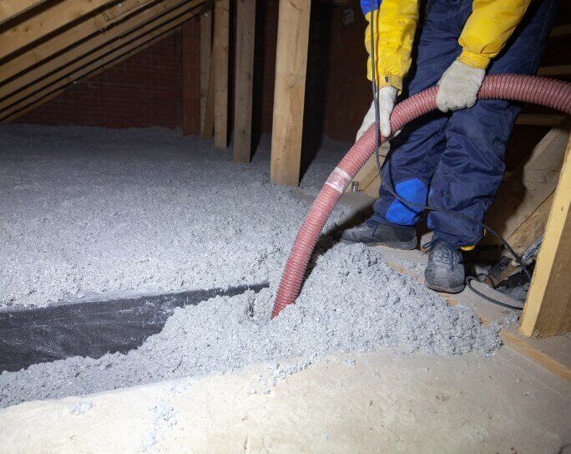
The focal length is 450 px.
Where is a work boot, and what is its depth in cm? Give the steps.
Pixel: (381, 235)
Endpoints: (341, 233), (416, 237)
Size in the image = sqrt((416 - 341)**2 + (237 - 233)**2) = 75 px
Real size ~ 27.7 cm
Depth = focal length * real size / size in the image = 450 * 27.7 / 75 = 166.2 cm
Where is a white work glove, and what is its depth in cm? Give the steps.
Pixel: (383, 112)
Endpoints: (356, 141), (394, 87)
Size in the image = sqrt((394 - 356)**2 + (141 - 87)**2) = 66 px
Real size ~ 20.2 cm
Depth = focal length * real size / size in the image = 450 * 20.2 / 66 = 137.7 cm
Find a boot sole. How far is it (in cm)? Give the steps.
Pixel: (387, 243)
Endpoints: (339, 240), (416, 245)
Size in the image = sqrt((416 - 339)**2 + (245 - 240)**2) = 77 px
Real size ~ 28.4 cm
Depth = focal length * real size / size in the image = 450 * 28.4 / 77 = 166.0 cm
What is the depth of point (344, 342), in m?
1.147
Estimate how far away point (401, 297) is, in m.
1.288
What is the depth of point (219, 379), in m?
1.036
